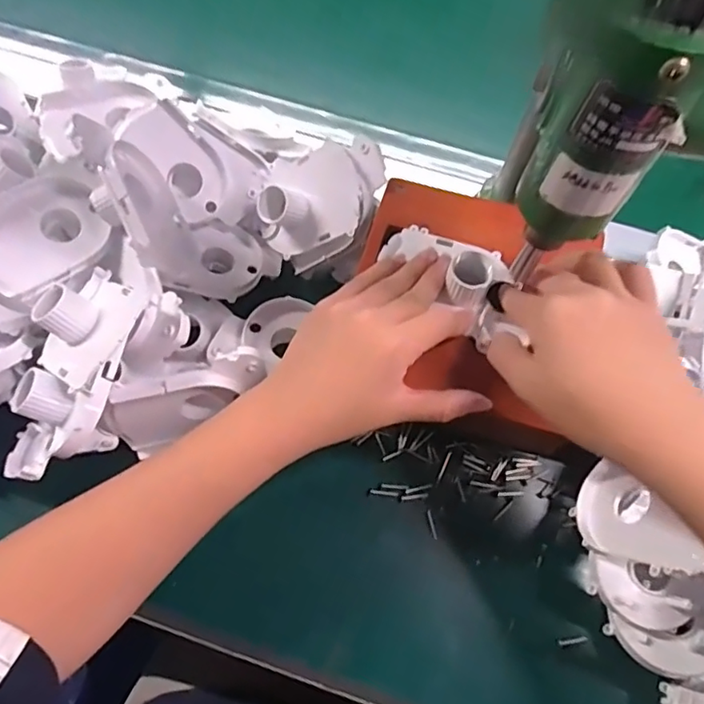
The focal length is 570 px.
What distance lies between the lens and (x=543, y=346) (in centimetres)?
27.2

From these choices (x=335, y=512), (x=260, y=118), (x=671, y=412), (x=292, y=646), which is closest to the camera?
(x=671, y=412)

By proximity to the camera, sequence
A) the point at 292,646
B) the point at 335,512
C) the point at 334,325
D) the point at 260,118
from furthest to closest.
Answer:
the point at 260,118 → the point at 335,512 → the point at 292,646 → the point at 334,325

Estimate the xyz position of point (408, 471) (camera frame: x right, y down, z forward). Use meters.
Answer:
(0.038, 0.081, 0.383)

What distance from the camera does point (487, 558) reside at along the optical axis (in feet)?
1.197

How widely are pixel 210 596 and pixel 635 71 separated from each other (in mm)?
327

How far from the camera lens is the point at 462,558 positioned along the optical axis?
1.196ft

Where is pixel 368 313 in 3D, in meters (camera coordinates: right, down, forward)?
(0.009, -0.021, 0.300)

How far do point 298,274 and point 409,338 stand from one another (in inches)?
5.84

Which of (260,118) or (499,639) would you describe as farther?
(260,118)

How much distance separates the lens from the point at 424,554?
14.38 inches

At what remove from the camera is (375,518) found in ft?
1.219

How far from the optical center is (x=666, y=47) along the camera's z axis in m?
0.171

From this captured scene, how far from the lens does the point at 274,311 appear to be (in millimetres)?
394

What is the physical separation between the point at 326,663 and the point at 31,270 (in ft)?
0.997

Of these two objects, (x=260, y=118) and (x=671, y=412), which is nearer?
(x=671, y=412)

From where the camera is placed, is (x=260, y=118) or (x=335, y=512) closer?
(x=335, y=512)

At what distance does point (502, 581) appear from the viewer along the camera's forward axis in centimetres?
35.9

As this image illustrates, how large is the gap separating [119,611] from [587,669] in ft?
0.882

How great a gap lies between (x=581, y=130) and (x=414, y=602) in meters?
0.283

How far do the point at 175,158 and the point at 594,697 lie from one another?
1.421 feet

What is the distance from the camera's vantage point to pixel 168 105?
0.389 m

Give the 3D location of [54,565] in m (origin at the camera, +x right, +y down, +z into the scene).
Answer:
(-0.144, 0.103, 0.275)
